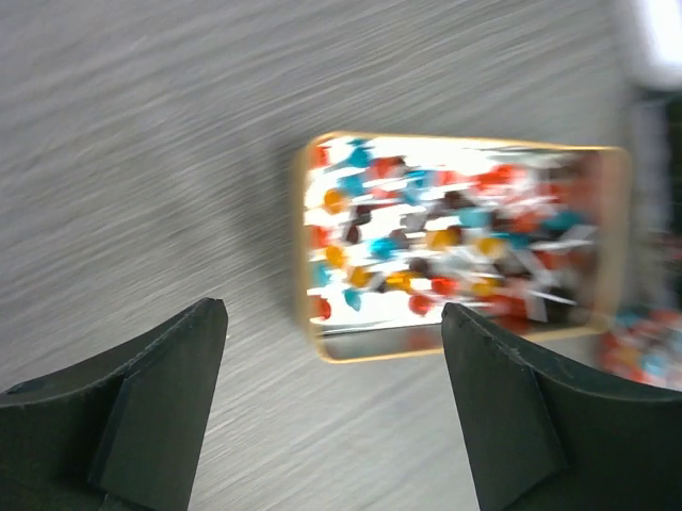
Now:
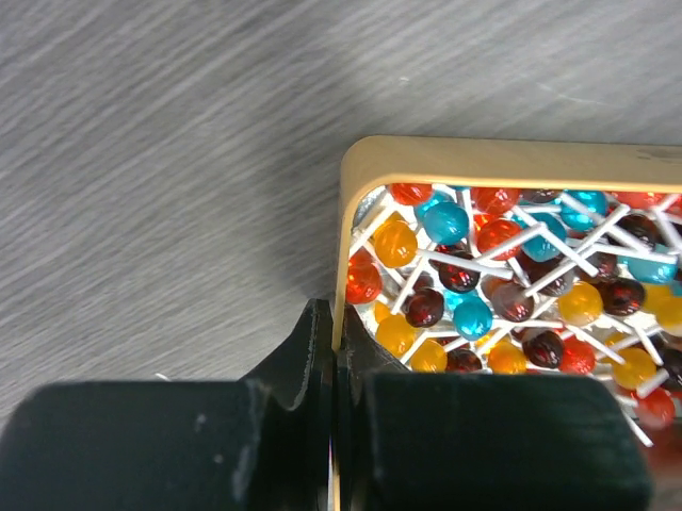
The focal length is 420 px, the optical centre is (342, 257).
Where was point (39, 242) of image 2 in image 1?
[144, 199]
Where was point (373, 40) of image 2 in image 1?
[356, 110]
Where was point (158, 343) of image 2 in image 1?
[206, 281]
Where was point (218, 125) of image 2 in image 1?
[274, 140]
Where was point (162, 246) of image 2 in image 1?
[226, 209]
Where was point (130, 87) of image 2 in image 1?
[230, 114]
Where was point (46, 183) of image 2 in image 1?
[162, 161]
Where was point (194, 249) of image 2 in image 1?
[246, 213]
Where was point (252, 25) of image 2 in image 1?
[299, 94]
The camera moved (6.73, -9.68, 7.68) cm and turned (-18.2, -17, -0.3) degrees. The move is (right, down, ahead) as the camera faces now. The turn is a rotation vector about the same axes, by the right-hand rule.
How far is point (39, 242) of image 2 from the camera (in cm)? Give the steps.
In image 1: (144, 199)
Lens distortion: small
Without the rotation = (144, 199) rotated by (18.2, 17, 0.3) degrees = (271, 63)
Parallax in x = 271 - 39 = 232 px
Pixels from centre = 271 - 342 = -71 px
Depth = (focal length * move right - pixels from centre * move ahead) / parallax = (420 * 6.73 - (-71) * 7.68) / 232 = (2826.6 - (-545.28)) / 232 = 3371.88 / 232 = 14.5 cm
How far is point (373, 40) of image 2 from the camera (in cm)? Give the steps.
In image 1: (356, 110)
Lens distortion: small
Without the rotation = (356, 110) rotated by (18.2, 17, 0.3) degrees = (505, -82)
Parallax in x = 505 - 373 = 132 px
Pixels from centre = 505 - 342 = 163 px
Depth = (focal length * move right - pixels from centre * move ahead) / parallax = (420 * 6.73 - 163 * 7.68) / 132 = (2826.6 - 1251.84) / 132 = 1574.76 / 132 = 11.9 cm
